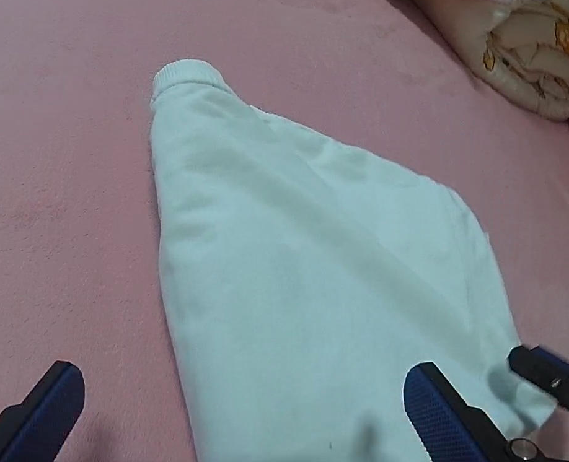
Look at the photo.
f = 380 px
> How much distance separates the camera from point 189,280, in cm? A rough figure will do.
Point 189,280 sits about 16 centimetres away.
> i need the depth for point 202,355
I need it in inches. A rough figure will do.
Estimated at 6 inches.
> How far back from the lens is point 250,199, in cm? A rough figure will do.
18 centimetres or so.
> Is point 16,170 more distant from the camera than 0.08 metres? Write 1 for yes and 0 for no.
1
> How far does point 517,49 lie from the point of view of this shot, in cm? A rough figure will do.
Estimated at 67 centimetres.
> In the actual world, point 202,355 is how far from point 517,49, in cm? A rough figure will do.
I'd say 90 centimetres.
